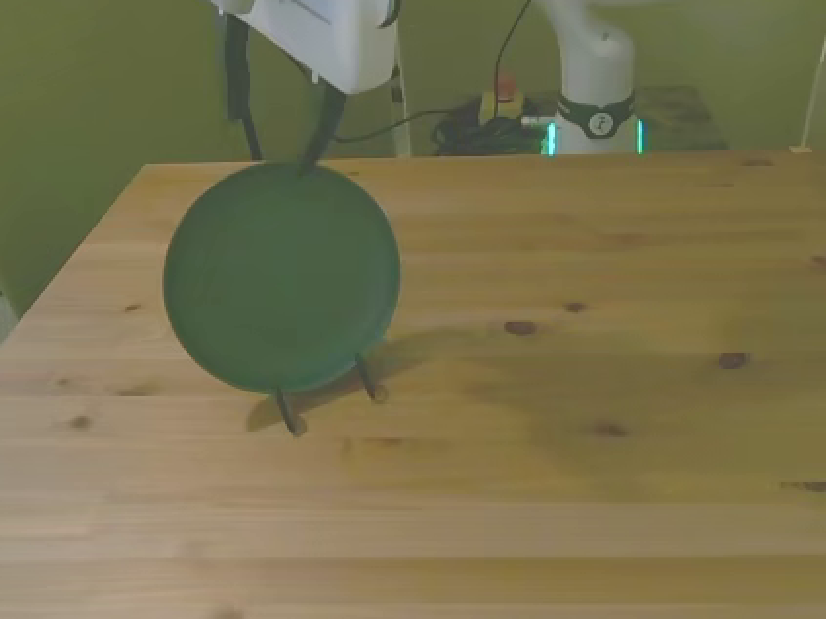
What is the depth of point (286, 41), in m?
0.51
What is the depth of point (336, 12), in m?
0.47
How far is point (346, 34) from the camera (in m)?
0.47
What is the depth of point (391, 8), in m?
0.48
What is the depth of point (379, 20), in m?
0.47
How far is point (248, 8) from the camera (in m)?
0.52
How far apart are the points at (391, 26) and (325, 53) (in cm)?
4.6
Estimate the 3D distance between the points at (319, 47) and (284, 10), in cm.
3.9
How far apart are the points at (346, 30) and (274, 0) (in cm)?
7.2
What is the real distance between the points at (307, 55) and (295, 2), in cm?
3.4
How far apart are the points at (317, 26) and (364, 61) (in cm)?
3.9
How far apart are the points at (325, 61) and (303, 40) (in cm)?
2.3
